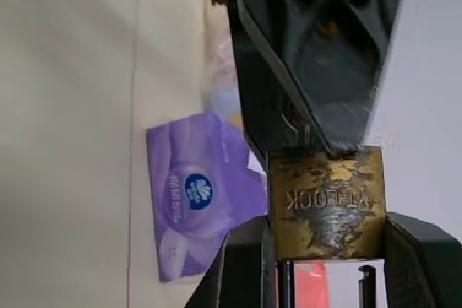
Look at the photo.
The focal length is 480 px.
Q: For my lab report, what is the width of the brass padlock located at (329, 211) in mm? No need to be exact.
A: approx. 23 mm
